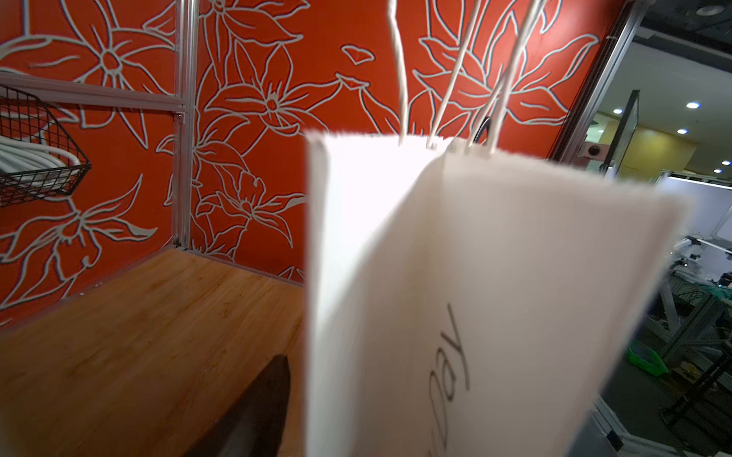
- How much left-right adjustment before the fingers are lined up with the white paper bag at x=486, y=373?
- 3.3 cm right
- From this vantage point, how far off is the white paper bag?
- 7.4 cm
